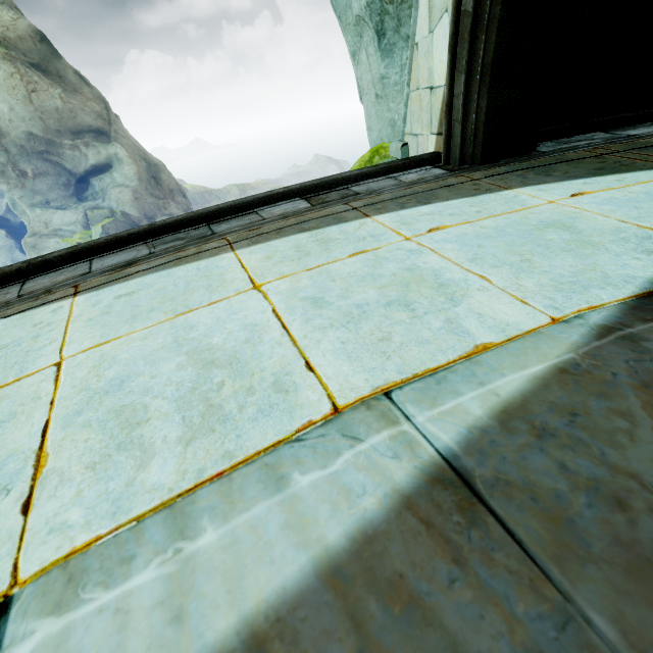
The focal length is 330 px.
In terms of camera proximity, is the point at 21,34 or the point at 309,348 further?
the point at 21,34

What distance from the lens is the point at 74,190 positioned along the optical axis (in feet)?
110

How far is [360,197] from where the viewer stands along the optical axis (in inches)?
107

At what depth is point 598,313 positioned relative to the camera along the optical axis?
0.96 meters

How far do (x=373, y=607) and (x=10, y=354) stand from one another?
179 centimetres

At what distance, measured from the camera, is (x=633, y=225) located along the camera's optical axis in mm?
1391

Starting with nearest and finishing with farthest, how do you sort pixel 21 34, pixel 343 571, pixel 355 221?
pixel 343 571, pixel 355 221, pixel 21 34

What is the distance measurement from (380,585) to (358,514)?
114 millimetres

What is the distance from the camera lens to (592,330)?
91cm

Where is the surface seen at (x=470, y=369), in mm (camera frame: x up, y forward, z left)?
(-116, 872, -385)

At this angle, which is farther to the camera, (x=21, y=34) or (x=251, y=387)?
(x=21, y=34)

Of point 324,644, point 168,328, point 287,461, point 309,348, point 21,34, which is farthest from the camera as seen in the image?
point 21,34

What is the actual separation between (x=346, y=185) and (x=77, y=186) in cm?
4188

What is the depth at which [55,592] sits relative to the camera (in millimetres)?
600

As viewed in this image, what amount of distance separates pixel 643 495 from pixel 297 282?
1.29 meters

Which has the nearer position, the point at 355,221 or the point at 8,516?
the point at 8,516

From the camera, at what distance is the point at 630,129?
3008mm

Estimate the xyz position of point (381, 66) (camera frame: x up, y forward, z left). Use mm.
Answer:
(3787, 4762, -796)

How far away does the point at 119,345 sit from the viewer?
1.34 metres

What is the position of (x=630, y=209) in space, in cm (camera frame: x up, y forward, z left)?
(55, 153, -143)

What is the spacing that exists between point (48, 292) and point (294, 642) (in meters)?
2.50

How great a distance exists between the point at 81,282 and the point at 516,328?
252cm

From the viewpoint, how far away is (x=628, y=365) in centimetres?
79
